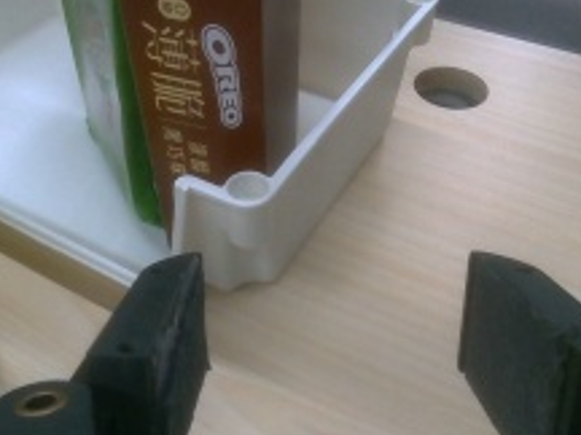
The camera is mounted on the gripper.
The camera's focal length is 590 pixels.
Of the pair the spot at [200, 79] and the spot at [39, 232], the one farther out is the spot at [39, 232].
The camera is separated from the spot at [474, 186] by 13.3 inches.
Between the spot at [498, 60] and the spot at [170, 84], the one closer to the camera is the spot at [170, 84].
